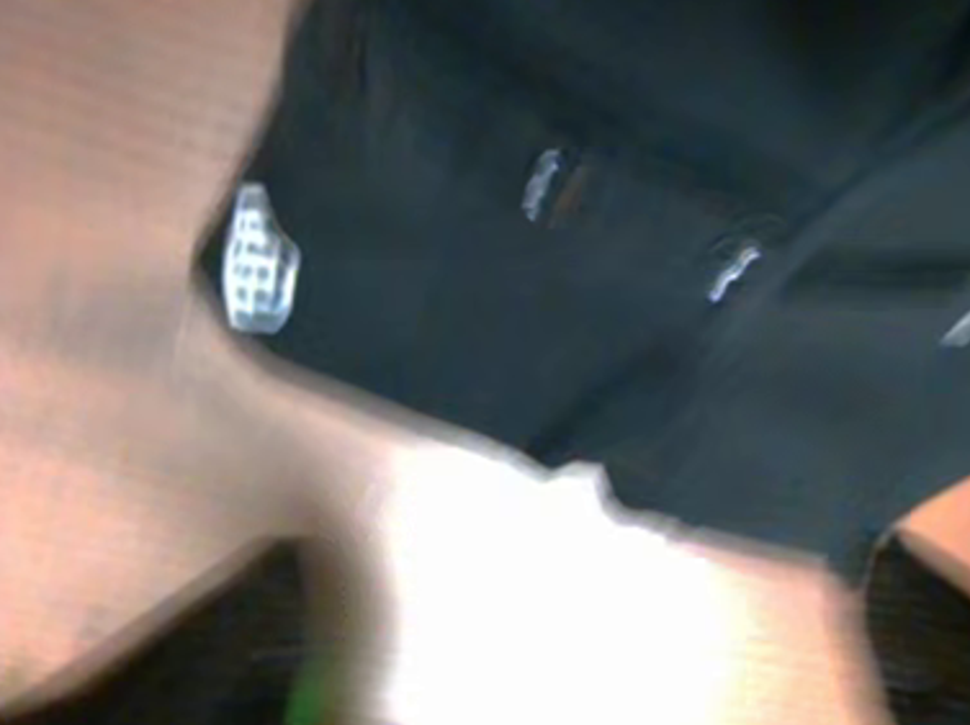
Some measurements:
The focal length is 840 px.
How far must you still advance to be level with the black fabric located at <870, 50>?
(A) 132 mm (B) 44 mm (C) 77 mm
A

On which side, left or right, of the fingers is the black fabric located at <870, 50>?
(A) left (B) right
B

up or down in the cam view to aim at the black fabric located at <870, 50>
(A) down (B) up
B

